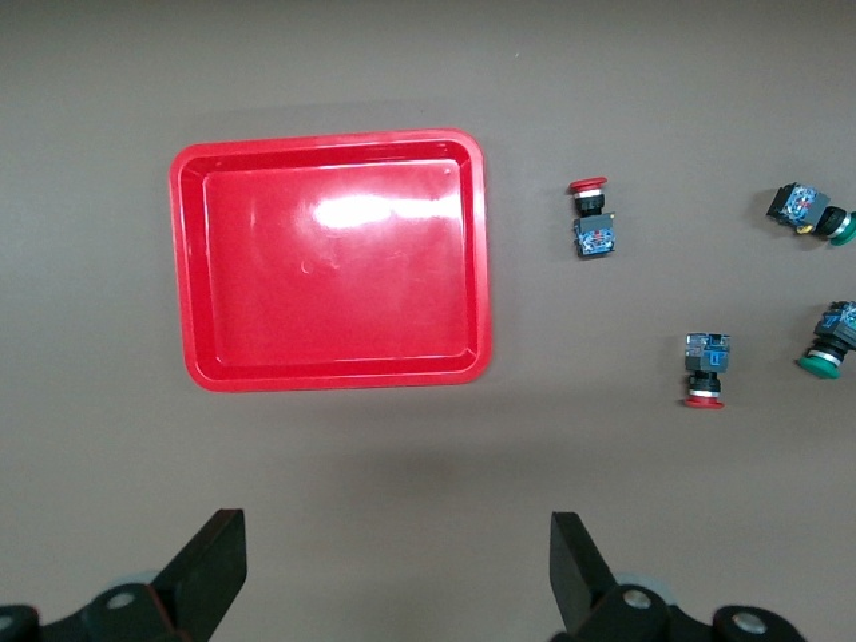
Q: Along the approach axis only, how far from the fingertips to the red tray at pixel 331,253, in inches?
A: The red tray at pixel 331,253 is 16.3 in ahead.
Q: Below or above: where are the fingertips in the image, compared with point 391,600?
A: The fingertips appear above point 391,600 in the image.
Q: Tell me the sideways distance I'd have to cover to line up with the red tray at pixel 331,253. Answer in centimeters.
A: 10.1 cm left.
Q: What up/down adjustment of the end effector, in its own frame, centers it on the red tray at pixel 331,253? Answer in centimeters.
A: Shift 10.7 cm up.
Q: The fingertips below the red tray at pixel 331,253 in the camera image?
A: Yes.
